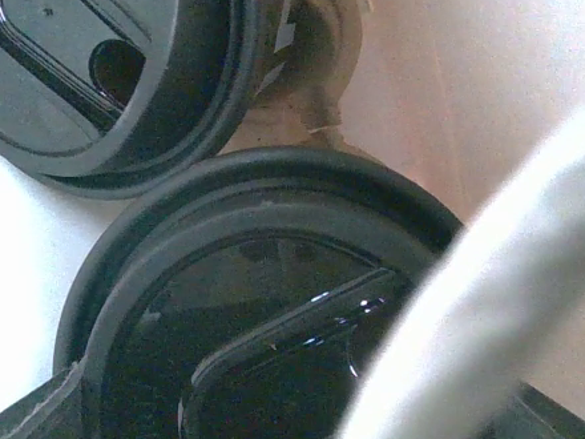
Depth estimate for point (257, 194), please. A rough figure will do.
3 in
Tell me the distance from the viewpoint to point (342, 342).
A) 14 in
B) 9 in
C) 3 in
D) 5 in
C
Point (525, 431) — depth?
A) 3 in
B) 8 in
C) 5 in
A
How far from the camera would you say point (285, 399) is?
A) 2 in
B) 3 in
B
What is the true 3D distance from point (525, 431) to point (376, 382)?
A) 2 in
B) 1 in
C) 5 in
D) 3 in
B
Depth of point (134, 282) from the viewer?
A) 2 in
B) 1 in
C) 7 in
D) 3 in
D
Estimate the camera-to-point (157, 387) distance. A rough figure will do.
3 in
